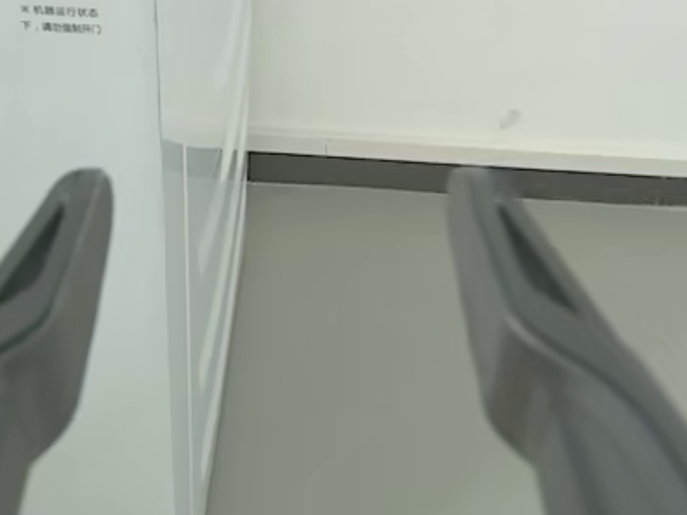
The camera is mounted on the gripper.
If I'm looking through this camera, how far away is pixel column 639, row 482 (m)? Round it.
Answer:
about 0.08 m
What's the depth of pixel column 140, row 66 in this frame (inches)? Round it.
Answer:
about 12 in
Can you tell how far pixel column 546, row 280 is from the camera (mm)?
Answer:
about 95 mm
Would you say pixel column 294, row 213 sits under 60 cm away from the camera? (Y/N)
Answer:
N
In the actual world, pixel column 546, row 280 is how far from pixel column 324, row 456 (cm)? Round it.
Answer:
about 68 cm
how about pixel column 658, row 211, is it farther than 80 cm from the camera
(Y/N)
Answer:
Y
